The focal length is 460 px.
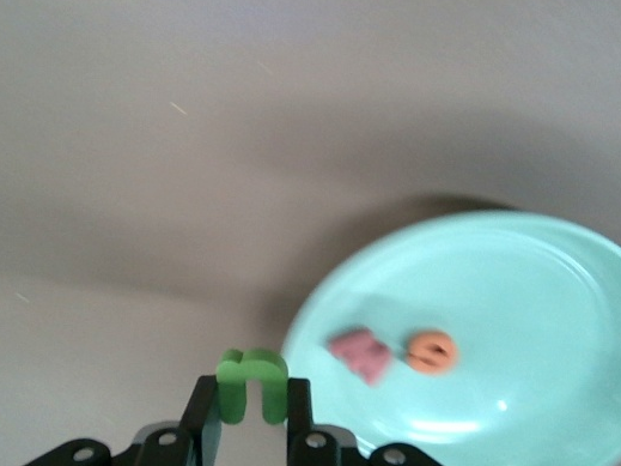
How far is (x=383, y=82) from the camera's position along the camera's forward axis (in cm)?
20.9

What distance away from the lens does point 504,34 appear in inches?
7.97

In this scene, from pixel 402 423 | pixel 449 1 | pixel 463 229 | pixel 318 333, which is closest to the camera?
pixel 449 1

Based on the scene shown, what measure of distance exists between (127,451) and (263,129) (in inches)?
5.76

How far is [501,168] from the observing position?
0.226 meters

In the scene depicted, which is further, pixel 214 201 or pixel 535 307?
pixel 535 307

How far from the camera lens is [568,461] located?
278 mm

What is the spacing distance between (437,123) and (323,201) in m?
0.064

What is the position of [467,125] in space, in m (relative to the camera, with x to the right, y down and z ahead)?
(0.072, -0.050, 0.217)

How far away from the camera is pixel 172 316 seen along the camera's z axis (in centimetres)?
25.5

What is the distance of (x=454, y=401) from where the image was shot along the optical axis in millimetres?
277

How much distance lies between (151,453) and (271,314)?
147mm

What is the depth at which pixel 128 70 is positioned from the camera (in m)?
0.204

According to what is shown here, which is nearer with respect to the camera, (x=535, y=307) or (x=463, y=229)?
(x=463, y=229)

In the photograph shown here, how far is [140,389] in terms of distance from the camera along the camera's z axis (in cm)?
27.6

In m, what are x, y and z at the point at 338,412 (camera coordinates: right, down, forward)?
(0.016, 0.106, 0.272)

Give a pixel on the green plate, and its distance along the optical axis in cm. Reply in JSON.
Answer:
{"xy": [571, 308], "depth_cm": 25.0}

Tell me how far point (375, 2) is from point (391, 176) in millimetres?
77
